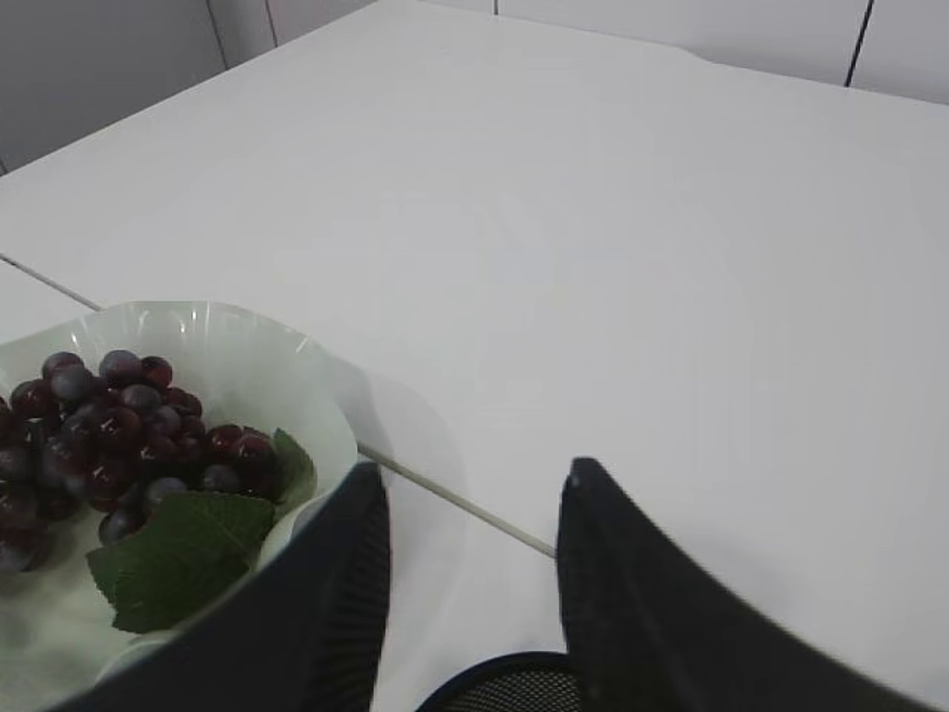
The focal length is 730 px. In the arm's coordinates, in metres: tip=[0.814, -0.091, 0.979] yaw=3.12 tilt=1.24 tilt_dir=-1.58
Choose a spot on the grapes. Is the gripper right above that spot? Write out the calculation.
Grapes: pixel (104, 436)
Where the gripper would land: below the picture
Error right in the picture ≈ -0.156 m
Error up in the picture ≈ 0.126 m
Picture right, in the arm's axes = (cos(yaw), sin(yaw)) = (cos(3.12), sin(3.12)) = (-1.000, 0.022)
Picture up, in the arm's axes = (-sin(yaw), cos(yaw)) = (-0.022, -1.000)
Move = error right · picture right + error up · picture up = -0.156 · (-1.000, 0.022) + 0.126 · (-0.022, -1.000) = (0.153, -0.129) m
Goal = tip + move = (0.814, -0.091) + (0.153, -0.129) = (0.967, -0.220) m
Distance to move = √(0.153² + (-0.129)²) = 0.200 m
Lined up (within 0.02 m)? 0.200 ≥ 0.02, so no
